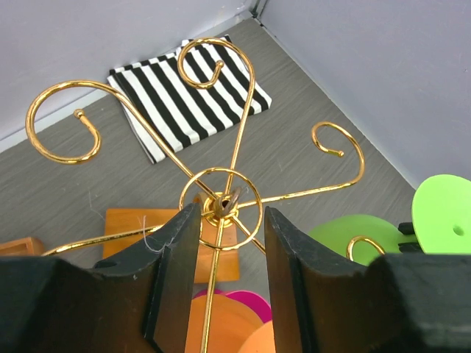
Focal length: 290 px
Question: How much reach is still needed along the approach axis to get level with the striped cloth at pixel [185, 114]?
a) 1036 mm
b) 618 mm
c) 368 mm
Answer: c

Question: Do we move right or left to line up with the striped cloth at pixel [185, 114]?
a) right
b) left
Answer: b

